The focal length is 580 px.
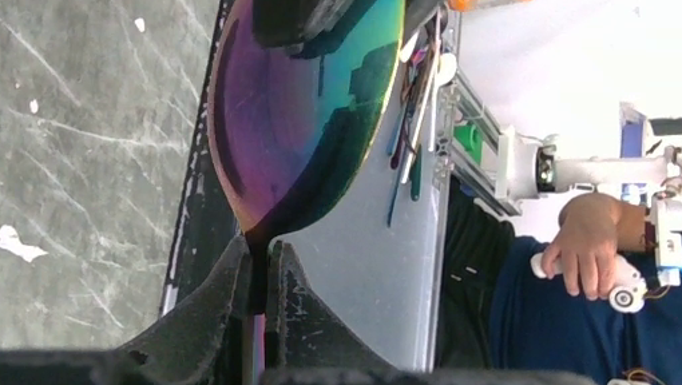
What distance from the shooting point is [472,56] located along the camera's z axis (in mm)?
1368

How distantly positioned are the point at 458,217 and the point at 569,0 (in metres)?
0.541

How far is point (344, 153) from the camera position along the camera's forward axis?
106 mm

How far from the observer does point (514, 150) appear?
3.673 ft

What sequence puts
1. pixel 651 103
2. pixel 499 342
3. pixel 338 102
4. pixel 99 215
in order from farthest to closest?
pixel 651 103 > pixel 499 342 > pixel 99 215 > pixel 338 102

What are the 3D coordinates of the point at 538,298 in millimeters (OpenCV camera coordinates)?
(357, 193, 1087)

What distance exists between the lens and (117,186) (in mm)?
386

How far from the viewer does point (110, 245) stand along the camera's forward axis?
0.381 metres

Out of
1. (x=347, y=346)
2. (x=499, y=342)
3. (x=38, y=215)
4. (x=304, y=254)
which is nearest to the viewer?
(x=347, y=346)

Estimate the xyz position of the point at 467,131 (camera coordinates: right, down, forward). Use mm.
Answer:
(209, -102, 985)

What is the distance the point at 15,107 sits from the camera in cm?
32.1

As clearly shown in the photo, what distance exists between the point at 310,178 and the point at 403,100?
2.320 feet

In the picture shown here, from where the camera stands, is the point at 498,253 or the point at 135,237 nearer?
the point at 135,237

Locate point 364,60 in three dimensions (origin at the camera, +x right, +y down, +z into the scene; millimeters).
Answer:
(4, -23, 101)

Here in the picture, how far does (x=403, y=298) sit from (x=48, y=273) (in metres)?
0.536

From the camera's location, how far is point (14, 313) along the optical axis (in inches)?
12.67

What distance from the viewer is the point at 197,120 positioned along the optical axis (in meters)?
0.454

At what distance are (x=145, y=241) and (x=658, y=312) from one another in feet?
3.163

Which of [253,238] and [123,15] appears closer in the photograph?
[253,238]

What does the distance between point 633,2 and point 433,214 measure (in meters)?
0.727

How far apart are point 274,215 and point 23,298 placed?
0.280 metres

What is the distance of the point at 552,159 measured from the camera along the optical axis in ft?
3.592
